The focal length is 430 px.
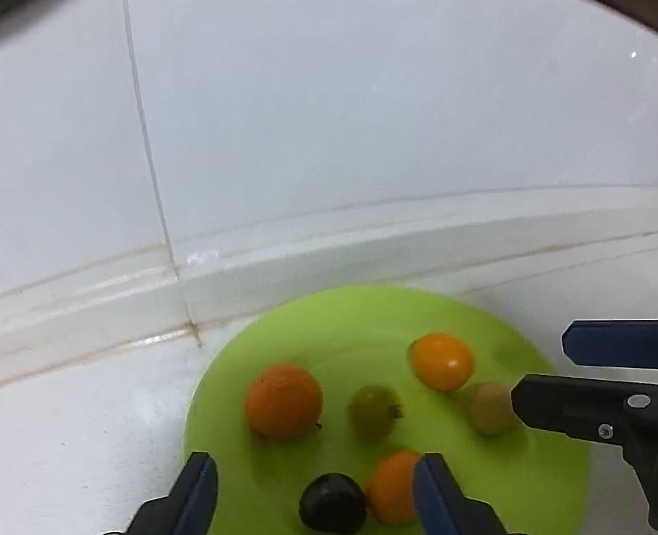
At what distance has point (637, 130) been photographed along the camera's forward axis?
0.357 m

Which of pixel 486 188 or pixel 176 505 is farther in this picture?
pixel 486 188

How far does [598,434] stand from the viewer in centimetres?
9.8

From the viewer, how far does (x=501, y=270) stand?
352 millimetres

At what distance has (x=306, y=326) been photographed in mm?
268

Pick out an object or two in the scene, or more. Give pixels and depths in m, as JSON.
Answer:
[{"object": "dark plum", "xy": [333, 502], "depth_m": 0.161}, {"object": "lime-green plate", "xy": [540, 493], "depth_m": 0.177}, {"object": "green tomato", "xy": [374, 413], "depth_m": 0.203}, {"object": "larger orange", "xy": [284, 400], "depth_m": 0.198}, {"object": "small orange", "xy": [395, 487], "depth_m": 0.166}]

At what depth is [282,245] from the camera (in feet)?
0.955

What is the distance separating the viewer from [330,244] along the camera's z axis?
0.297m

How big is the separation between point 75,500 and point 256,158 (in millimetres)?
223

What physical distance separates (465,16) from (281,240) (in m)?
0.199

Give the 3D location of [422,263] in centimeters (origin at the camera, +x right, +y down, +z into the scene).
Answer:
(7.3, -0.4, 33.4)

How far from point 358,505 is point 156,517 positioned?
0.362 feet

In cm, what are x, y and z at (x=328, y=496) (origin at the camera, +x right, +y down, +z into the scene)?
(0.0, 9.5, 16.3)

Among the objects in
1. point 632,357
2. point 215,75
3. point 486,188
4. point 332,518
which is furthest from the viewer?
point 486,188

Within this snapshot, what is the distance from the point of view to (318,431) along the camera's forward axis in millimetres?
217

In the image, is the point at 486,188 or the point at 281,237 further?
the point at 486,188

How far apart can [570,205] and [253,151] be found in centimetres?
29.7

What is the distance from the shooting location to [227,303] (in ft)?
0.948
